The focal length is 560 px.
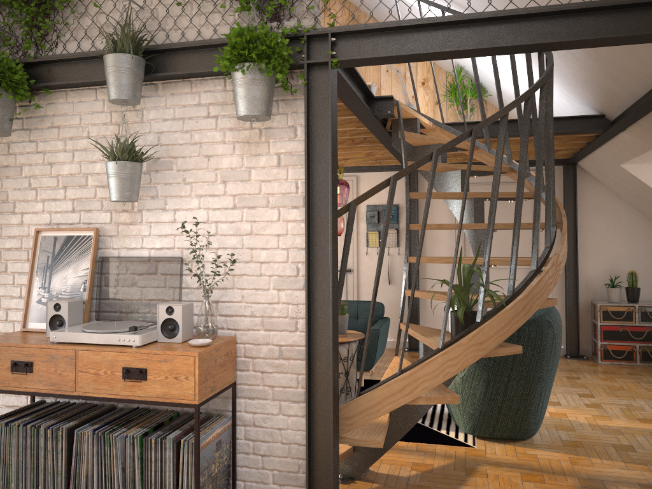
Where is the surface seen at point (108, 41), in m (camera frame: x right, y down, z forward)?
(-1.12, -0.92, 2.92)

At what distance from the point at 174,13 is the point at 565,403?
4435 millimetres

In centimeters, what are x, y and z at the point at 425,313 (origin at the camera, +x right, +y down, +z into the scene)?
(131, 122, 740)

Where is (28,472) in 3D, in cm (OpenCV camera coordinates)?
(-145, 123, 275)

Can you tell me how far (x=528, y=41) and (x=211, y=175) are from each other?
5.65ft

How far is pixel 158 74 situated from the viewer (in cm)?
303

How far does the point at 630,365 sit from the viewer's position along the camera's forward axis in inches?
253

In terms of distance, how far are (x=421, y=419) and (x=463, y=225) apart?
5.68 ft

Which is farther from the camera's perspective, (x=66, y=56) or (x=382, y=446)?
(x=66, y=56)

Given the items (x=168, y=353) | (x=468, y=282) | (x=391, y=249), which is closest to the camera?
(x=168, y=353)

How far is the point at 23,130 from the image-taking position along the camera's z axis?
3.35m

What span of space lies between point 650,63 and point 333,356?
261cm

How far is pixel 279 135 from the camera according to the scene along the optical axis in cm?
295

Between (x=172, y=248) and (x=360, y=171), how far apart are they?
470cm

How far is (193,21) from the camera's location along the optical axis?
10.1ft

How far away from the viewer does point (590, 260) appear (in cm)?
692

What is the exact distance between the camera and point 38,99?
333 cm

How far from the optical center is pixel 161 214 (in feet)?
10.2

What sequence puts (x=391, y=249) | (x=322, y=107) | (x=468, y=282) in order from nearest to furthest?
(x=322, y=107) < (x=468, y=282) < (x=391, y=249)

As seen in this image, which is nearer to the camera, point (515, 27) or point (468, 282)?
point (515, 27)

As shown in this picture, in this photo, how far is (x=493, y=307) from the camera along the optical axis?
3.18 m

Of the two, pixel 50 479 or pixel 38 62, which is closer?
pixel 50 479

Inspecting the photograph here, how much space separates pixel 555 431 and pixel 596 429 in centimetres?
33
